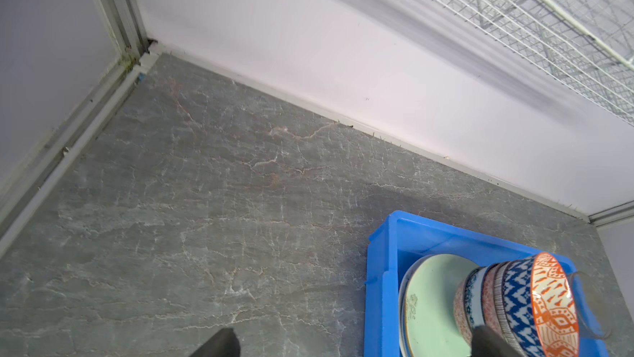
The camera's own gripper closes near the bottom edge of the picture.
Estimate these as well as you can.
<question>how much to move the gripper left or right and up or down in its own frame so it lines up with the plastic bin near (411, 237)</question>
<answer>right: 9.5 cm, down: 11.4 cm</answer>
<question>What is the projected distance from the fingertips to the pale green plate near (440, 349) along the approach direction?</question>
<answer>14.9 cm</answer>
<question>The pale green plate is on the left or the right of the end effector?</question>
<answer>right</answer>
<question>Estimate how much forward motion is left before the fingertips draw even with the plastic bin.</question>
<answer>23.9 cm</answer>
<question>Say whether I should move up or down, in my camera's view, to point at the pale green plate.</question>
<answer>down</answer>
